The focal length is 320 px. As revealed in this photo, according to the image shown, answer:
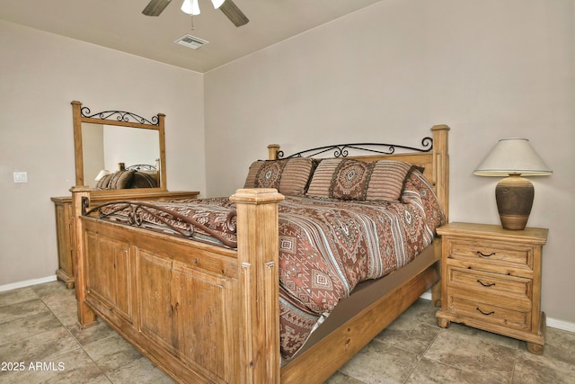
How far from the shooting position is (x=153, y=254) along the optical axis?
1539mm

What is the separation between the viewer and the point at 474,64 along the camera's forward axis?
7.81 ft

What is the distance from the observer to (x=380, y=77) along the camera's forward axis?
288 centimetres

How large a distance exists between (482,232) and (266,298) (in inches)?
63.5

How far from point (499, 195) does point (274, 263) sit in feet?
5.66

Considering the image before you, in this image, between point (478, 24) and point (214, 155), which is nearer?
point (478, 24)

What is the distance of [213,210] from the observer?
4.87ft

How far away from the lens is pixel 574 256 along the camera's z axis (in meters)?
2.08

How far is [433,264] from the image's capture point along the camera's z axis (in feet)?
8.18

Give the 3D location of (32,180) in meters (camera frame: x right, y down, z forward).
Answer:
(-2.56, -0.12, 3.22)

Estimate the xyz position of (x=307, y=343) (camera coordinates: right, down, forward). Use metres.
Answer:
(0.08, 0.59, 1.26)

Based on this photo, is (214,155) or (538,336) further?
(214,155)

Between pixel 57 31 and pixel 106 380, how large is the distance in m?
3.38

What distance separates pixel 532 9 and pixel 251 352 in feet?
8.91

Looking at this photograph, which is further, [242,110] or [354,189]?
[242,110]

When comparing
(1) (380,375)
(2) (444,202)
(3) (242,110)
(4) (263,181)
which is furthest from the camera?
(3) (242,110)

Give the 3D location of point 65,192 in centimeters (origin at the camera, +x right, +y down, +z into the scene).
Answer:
(-237, 0, 342)

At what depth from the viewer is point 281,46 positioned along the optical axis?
3.65 m

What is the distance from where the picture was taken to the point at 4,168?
121 inches

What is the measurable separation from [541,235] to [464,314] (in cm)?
67

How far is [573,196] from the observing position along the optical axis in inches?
81.0

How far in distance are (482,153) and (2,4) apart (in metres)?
4.15

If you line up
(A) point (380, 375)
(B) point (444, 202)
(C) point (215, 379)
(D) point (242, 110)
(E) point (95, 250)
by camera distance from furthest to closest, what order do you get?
1. (D) point (242, 110)
2. (B) point (444, 202)
3. (E) point (95, 250)
4. (A) point (380, 375)
5. (C) point (215, 379)
